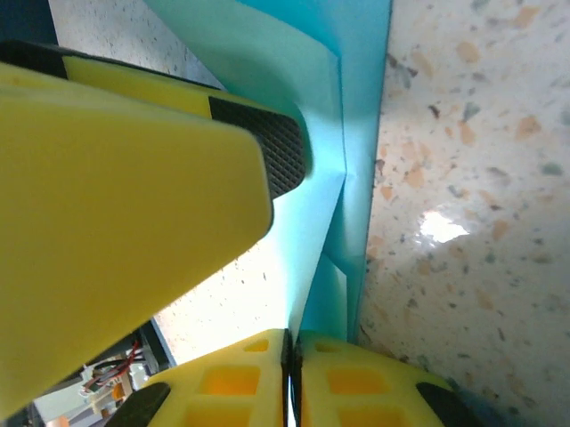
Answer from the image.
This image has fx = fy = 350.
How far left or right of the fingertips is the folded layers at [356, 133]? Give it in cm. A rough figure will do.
right by 1
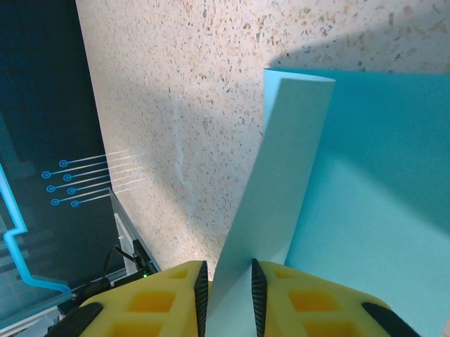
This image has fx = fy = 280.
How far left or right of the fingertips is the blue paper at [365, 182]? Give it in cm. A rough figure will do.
right by 5
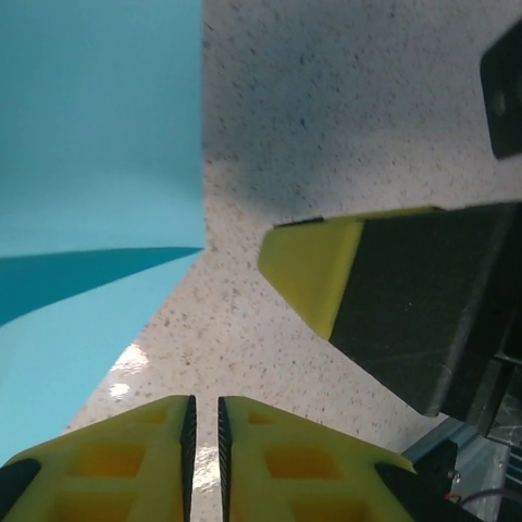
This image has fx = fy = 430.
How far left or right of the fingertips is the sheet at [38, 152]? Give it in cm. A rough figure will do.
left by 6
